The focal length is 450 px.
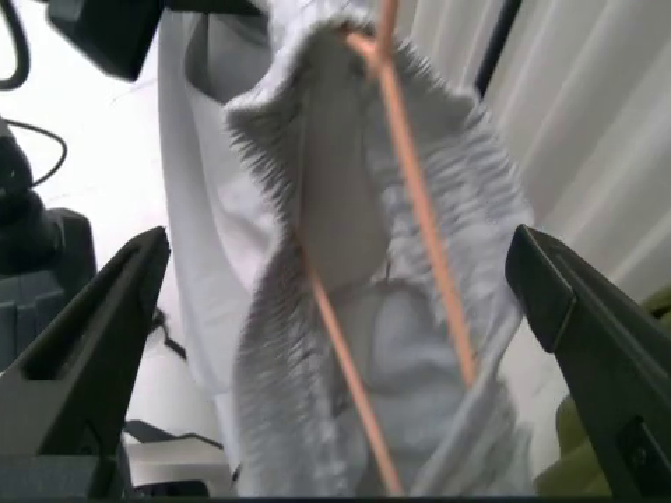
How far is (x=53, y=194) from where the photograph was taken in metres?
1.50

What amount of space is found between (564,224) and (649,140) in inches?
14.39

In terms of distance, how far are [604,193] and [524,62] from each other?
450mm

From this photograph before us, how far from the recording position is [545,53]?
51.04 inches

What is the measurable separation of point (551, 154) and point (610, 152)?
158 mm

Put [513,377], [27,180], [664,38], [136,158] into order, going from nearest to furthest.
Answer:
1. [27,180]
2. [664,38]
3. [513,377]
4. [136,158]

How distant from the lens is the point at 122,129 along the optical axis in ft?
5.75

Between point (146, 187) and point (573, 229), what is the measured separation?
4.619ft

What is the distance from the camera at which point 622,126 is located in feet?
3.84

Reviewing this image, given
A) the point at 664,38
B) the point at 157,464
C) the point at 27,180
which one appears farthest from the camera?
the point at 664,38

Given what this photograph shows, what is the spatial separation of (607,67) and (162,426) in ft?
4.60

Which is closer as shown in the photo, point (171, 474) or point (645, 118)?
point (171, 474)

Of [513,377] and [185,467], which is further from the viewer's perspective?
[513,377]

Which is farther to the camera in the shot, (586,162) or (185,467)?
(586,162)

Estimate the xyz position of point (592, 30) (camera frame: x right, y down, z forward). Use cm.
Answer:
(62.0, -53.9, 113.3)

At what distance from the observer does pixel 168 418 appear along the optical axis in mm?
1109

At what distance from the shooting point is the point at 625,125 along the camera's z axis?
1.16 m

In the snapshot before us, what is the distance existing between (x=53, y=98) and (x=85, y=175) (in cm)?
52.7

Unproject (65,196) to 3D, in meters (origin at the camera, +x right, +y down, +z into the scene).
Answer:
(-0.943, -0.193, 1.505)

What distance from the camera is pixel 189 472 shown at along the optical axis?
82.8 cm

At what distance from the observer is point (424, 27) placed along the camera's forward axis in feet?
5.58

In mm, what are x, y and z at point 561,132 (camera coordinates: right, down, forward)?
(623, -333, 1294)

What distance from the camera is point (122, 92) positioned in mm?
1887
